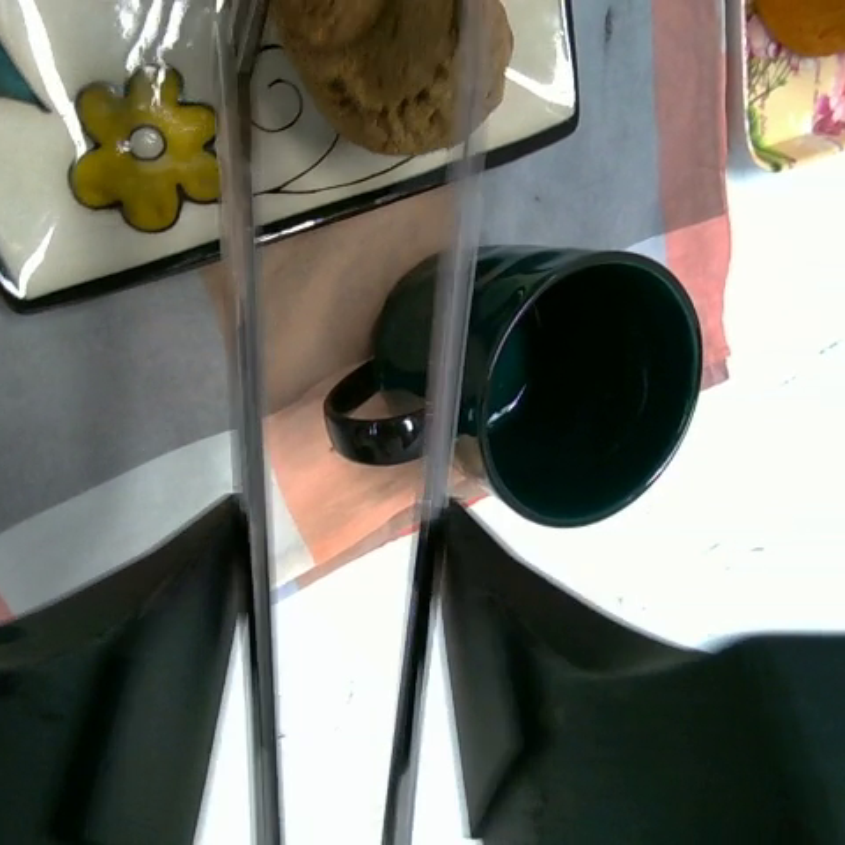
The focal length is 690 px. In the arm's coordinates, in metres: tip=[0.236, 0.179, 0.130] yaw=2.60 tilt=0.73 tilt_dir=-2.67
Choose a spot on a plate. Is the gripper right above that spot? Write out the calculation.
Plate: at (0, 83)
Where the gripper would land: (218, 396)
Error right in the image ≈ -0.058 m
Error up in the image ≈ 0.097 m
Image right, in the arm's axes = (cos(yaw), sin(yaw)) = (cos(2.60), sin(2.60)) = (-0.857, 0.516)
Image up, in the arm's axes = (-sin(yaw), cos(yaw)) = (-0.516, -0.857)
Move = error right × image right + error up × image up = -0.058 × (-0.857, 0.516) + 0.097 × (-0.516, -0.857) = (0.000, -0.113) m
Goal = tip + move = (0.236, 0.179) + (0.000, -0.113) = (0.236, 0.066) m
Distance to move = √(0.000² + (-0.113)²) = 0.113 m
Lined up (within 0.02 m)? 0.113 ≥ 0.02, so no
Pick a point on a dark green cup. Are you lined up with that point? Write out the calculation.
Dark green cup: at (583, 360)
Where the gripper would land: (218, 396)
Error right in the image ≈ 0.133 m
Error up in the image ≈ 0.010 m
Image right, in the arm's axes = (cos(yaw), sin(yaw)) = (cos(2.60), sin(2.60)) = (-0.857, 0.516)
Image up, in the arm's axes = (-sin(yaw), cos(yaw)) = (-0.516, -0.857)
Move = error right × image right + error up × image up = 0.133 × (-0.857, 0.516) + 0.010 × (-0.516, -0.857) = (-0.119, 0.060) m
Goal = tip + move = (0.236, 0.179) + (-0.119, 0.060) = (0.117, 0.239) m
Distance to move = √((-0.119)² + 0.060²) = 0.133 m
Lined up (within 0.02 m)? 0.133 ≥ 0.02, so no
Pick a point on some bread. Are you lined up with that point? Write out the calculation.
Bread: at (382, 87)
Where the gripper would land: (218, 396)
Error right in the image ≈ 0.034 m
Error up in the image ≈ 0.094 m
Image right, in the arm's axes = (cos(yaw), sin(yaw)) = (cos(2.60), sin(2.60)) = (-0.857, 0.516)
Image up, in the arm's axes = (-sin(yaw), cos(yaw)) = (-0.516, -0.857)
Move = error right × image right + error up × image up = 0.034 × (-0.857, 0.516) + 0.094 × (-0.516, -0.857) = (-0.078, -0.063) m
Goal = tip + move = (0.236, 0.179) + (-0.078, -0.063) = (0.158, 0.116) m
Distance to move = √((-0.078)² + (-0.063)²) = 0.100 m
Lined up (within 0.02 m)? 0.100 ≥ 0.02, so no
